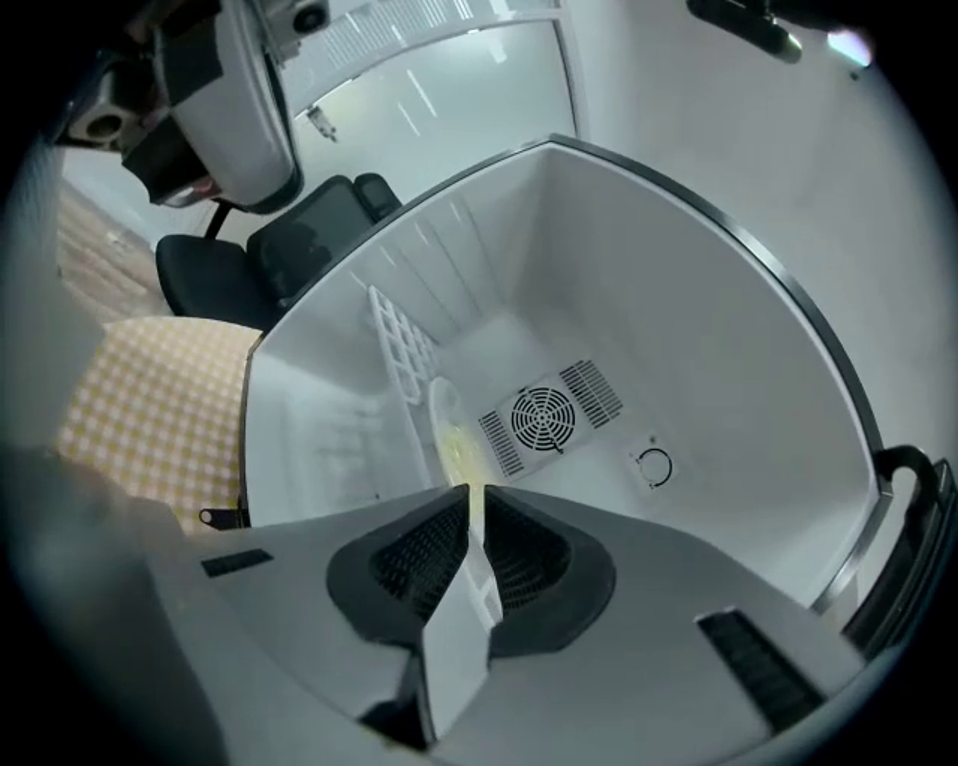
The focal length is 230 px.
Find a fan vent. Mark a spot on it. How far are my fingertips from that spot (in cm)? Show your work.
Where the fingertips would meet: pixel (464, 484), depth ≈ 10.7 cm
Fan vent: pixel (544, 413), depth ≈ 28.1 cm
Forward = object depth − fingertip depth = 28.1 − 10.7 = 17.4 cm
Right of the fingertips ≈ 9.0 cm
Down from the fingertips ≈ -0.8 cm
Distance = √(forward² + right² + down²) = √(17.4² + 9.0² + (-0.8)²) = 19.6 cm
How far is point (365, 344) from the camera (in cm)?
28.6
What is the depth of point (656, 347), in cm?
19.4
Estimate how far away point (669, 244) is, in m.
0.120
